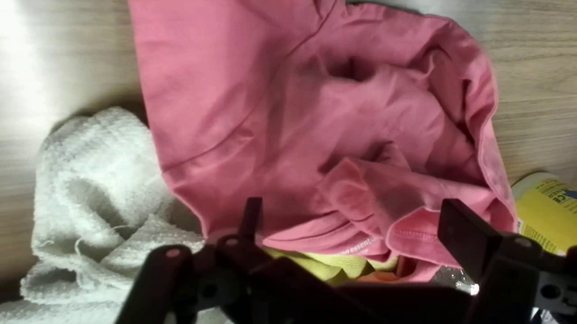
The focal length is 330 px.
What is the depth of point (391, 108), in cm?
19.7
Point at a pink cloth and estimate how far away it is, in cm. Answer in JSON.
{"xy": [321, 99], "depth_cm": 17.7}
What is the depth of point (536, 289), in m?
0.085
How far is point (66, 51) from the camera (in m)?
0.163
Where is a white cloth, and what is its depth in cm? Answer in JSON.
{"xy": [105, 201], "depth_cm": 18.7}
